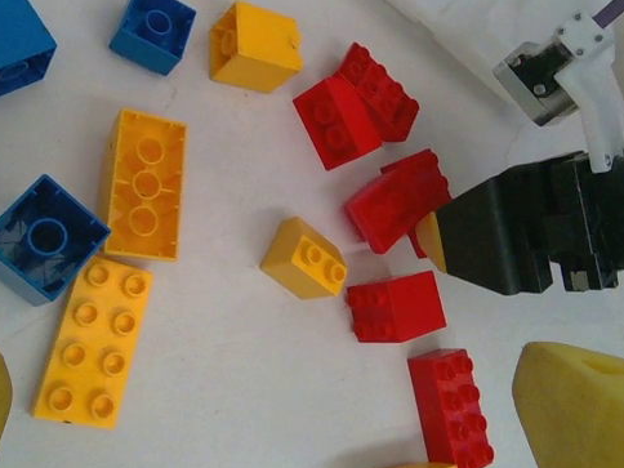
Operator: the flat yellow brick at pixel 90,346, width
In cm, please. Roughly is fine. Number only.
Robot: 3
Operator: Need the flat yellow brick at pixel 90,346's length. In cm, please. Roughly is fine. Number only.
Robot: 6
